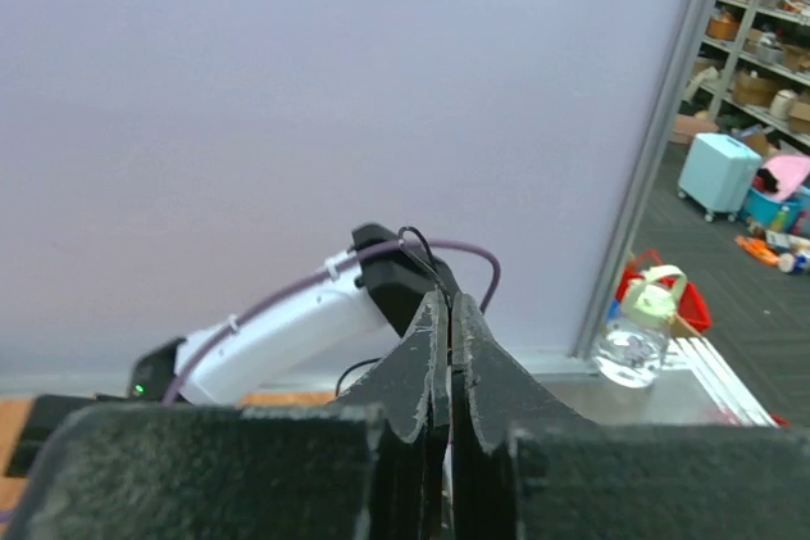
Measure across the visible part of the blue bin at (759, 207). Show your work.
Physical size ≈ 33.1 cm
Edge pixels: (743, 204), (797, 216)
Apparent size = √((797 - 743)² + (216 - 204)²) = 55 px
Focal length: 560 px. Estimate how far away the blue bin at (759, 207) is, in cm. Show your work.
Distance = focal length · physical size / apparent size = 560 · 33.1 / 55 = 337.0 cm
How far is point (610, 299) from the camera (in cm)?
98.2
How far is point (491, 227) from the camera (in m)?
0.880
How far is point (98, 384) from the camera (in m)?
0.873
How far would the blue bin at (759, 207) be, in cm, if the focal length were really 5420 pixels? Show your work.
Distance = focal length · physical size / apparent size = 5420 · 33.1 / 55 = 3261.9 cm
